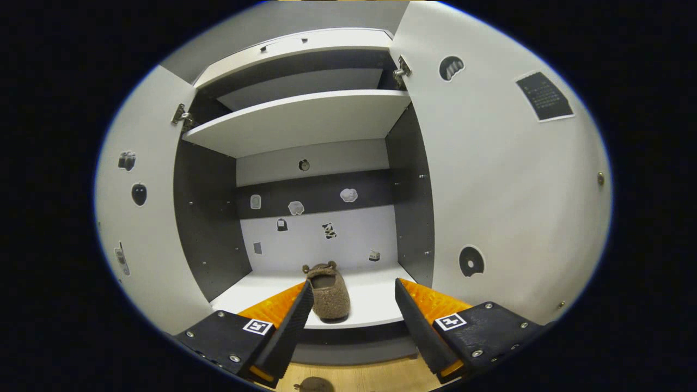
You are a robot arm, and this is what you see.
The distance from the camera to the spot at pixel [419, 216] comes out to 0.352 meters.
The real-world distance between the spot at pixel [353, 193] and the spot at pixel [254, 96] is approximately 0.504 meters.
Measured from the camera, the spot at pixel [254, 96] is 0.402 meters away.
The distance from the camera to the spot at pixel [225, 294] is 0.333 meters.
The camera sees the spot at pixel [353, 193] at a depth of 0.560 meters.
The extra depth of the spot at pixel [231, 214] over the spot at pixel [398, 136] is 0.068 meters.
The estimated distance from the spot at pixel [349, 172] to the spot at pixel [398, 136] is 0.211 meters.
